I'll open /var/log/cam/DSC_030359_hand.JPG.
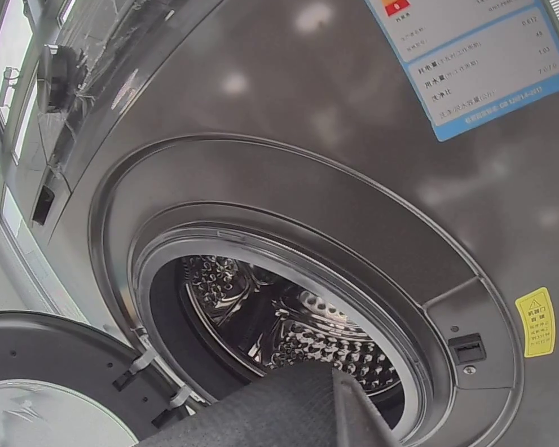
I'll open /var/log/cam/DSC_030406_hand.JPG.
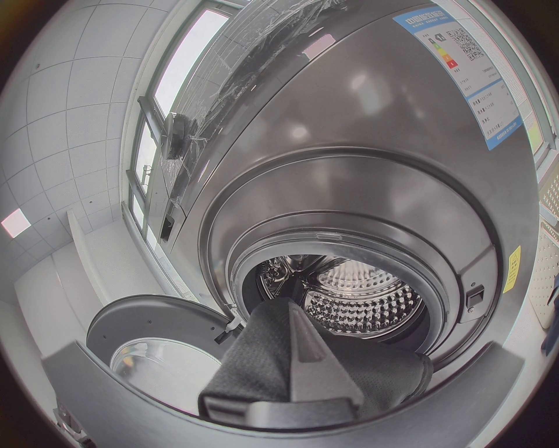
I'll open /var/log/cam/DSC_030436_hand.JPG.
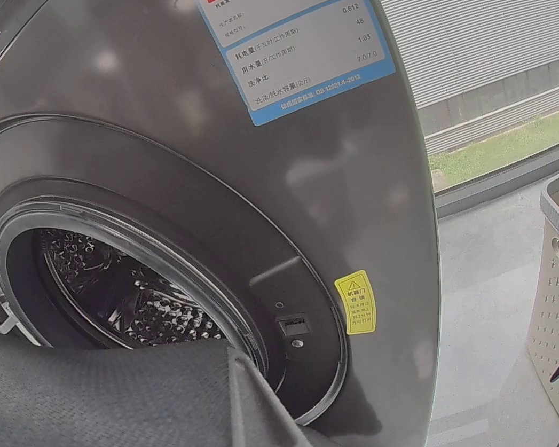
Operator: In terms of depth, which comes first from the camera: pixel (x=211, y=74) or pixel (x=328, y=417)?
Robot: Pixel (x=211, y=74)
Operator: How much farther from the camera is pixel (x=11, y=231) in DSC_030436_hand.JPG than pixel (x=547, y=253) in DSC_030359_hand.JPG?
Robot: 68 mm
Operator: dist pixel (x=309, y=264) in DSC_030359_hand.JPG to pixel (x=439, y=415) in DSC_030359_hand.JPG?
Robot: 181 mm
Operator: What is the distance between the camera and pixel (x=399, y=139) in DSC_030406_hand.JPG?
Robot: 68 mm
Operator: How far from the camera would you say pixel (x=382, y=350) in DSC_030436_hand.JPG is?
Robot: 191 mm
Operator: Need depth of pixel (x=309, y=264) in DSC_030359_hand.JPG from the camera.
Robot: 178 mm
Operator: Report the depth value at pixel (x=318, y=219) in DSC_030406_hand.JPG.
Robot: 128 mm
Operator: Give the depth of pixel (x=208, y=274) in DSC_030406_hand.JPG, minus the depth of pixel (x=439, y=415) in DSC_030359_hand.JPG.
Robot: 63 mm
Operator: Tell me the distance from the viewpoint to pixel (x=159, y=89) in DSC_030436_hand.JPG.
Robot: 107 mm
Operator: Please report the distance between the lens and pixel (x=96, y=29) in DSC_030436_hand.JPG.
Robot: 91 mm
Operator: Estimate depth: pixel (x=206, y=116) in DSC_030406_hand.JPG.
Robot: 111 mm
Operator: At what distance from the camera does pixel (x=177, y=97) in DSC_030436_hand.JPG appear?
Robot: 109 mm
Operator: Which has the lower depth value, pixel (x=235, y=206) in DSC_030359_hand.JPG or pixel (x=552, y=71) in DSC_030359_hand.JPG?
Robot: Pixel (x=552, y=71) in DSC_030359_hand.JPG
